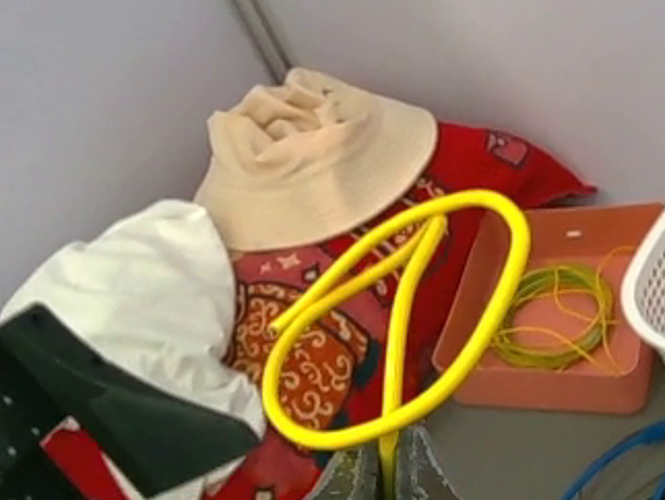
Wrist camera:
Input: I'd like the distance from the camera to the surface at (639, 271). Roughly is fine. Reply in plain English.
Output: The depth at the surface at (639, 271) is 662 millimeters.
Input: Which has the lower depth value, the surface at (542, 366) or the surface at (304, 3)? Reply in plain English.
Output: From the camera's viewpoint, the closer of the surface at (542, 366) and the surface at (304, 3) is the surface at (542, 366).
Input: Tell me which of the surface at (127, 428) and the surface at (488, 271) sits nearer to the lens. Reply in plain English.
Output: Depth-wise, of the surface at (127, 428) and the surface at (488, 271), the nearer is the surface at (127, 428).
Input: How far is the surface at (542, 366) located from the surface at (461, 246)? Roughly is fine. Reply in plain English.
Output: A straight line from the surface at (542, 366) to the surface at (461, 246) would be 143 millimeters long.
